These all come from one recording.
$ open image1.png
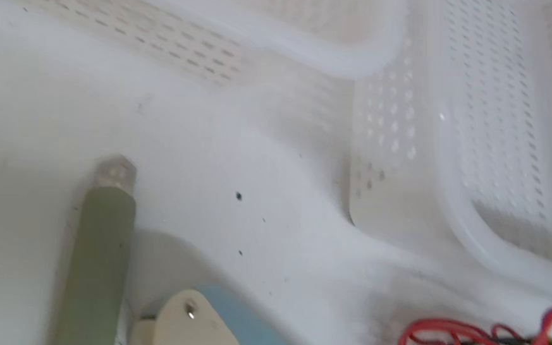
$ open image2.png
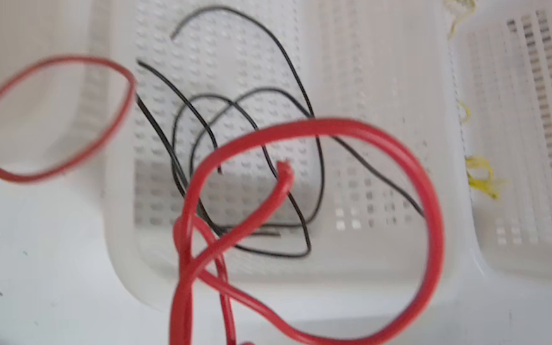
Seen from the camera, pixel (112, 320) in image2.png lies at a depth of 261 millimeters.
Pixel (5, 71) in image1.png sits 204 millimeters from the camera.
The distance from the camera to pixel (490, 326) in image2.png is 535 millimeters.
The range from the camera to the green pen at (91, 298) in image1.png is 182 millimeters.
